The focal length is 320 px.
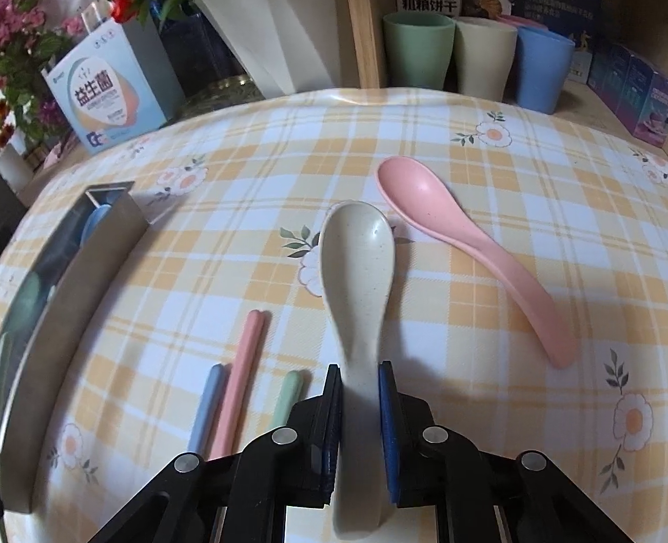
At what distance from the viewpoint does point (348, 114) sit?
0.831 feet

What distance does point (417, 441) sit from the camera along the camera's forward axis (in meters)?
0.071

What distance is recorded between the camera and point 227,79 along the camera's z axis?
1.623 feet

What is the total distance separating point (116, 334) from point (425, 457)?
0.194 m

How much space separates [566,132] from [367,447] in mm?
307

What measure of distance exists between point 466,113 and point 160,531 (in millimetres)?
309

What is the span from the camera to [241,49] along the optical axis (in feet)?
0.866

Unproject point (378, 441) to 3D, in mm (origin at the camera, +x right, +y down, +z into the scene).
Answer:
(15, 57, 95)

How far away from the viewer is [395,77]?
272mm

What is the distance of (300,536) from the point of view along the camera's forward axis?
0.092 m

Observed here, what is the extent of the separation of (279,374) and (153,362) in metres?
0.078

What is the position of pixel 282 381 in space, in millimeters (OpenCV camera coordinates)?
(-23, 47, 131)

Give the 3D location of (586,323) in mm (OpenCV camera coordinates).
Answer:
(126, 23, 121)

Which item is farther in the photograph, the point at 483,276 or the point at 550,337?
the point at 483,276

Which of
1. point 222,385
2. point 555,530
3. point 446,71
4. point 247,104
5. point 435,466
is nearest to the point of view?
point 555,530

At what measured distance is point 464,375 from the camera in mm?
121

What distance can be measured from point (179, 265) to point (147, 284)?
0.028 m

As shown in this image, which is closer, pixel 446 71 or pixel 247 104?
pixel 446 71

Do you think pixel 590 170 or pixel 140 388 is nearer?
pixel 140 388

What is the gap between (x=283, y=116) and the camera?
0.897 feet

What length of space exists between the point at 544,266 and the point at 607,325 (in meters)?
0.049

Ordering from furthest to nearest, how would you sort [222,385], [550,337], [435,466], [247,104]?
[247,104] → [222,385] → [550,337] → [435,466]

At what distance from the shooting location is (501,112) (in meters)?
0.232
